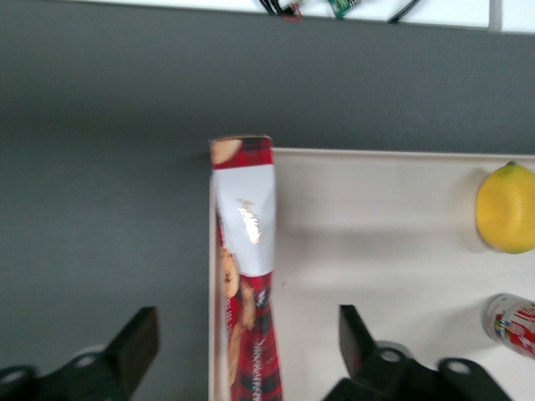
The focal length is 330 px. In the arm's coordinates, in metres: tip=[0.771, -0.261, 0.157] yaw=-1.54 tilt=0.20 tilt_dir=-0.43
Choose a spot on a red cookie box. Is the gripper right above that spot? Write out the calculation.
Red cookie box: pixel (246, 276)
Going straight down, the gripper lands at: (244, 290)
Offset right in the picture ≈ 0.001 m
Offset up in the picture ≈ 0.009 m
Picture right, in the arm's axes = (cos(yaw), sin(yaw)) = (cos(-1.54), sin(-1.54)) = (0.031, -1.000)
Picture up, in the arm's axes = (-sin(yaw), cos(yaw)) = (1.000, 0.031)
Move = offset right × picture right + offset up × picture up = 0.001 × (0.031, -1.000) + 0.009 × (1.000, 0.031) = (0.009, -0.001) m
New position = tip + move = (0.771, -0.261) + (0.009, -0.001) = (0.780, -0.262) m
Length of the move = √(0.009² + (-0.001)²) = 0.009 m
Lined up (within 0.02 m)? 0.009 < 0.02, so yes
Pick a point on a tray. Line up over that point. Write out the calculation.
Tray: pixel (376, 267)
Going straight down, the gripper lands at: (244, 290)
Offset right in the picture ≈ 0.136 m
Offset up in the picture ≈ -0.011 m, after correcting for the viewing angle (in raw pixels, the point is above the landing spot)
Picture right, in the arm's axes = (cos(yaw), sin(yaw)) = (cos(-1.54), sin(-1.54)) = (0.031, -1.000)
Picture up, in the arm's axes = (-sin(yaw), cos(yaw)) = (1.000, 0.031)
Move = offset right × picture right + offset up × picture up = 0.136 × (0.031, -1.000) + (-0.011) × (1.000, 0.031) = (-0.007, -0.136) m
New position = tip + move = (0.771, -0.261) + (-0.007, -0.136) = (0.764, -0.397) m
Length of the move = √((-0.007)² + (-0.136)²) = 0.136 m
Lined up already (within 0.02 m)? 0.136 ≥ 0.02, so no
